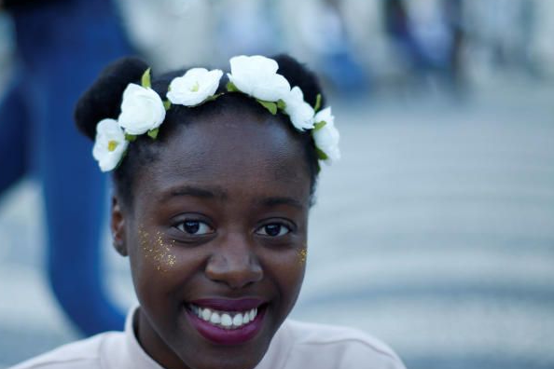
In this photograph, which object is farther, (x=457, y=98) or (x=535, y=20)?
(x=535, y=20)

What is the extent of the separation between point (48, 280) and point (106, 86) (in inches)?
32.5

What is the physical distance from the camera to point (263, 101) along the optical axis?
1339 millimetres

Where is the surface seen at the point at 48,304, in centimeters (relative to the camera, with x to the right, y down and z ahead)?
(-99, 52, 374)

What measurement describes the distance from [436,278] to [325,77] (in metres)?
12.4

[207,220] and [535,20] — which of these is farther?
[535,20]

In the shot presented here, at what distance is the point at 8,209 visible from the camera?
19.7ft

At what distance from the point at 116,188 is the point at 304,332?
1.33ft

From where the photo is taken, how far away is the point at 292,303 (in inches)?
53.1

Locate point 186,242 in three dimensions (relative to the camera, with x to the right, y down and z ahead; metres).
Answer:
(-0.14, 0.09, 1.30)

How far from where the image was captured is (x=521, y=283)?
3.99 meters

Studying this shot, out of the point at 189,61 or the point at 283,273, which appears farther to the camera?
the point at 189,61

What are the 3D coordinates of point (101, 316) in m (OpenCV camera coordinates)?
(-0.42, 0.32, 2.07)

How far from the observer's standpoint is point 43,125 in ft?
6.94

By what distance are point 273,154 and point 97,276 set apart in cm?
92

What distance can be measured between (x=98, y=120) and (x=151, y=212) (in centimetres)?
25

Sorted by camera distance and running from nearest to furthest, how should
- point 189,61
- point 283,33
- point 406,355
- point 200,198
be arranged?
point 200,198
point 189,61
point 406,355
point 283,33

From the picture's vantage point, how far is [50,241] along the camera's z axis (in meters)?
2.11

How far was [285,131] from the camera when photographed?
137cm

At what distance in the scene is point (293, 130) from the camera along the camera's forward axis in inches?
54.5

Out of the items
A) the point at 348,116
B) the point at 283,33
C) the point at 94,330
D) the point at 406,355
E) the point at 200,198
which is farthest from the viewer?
the point at 283,33

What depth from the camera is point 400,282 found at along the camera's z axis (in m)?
3.98

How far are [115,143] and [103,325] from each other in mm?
784
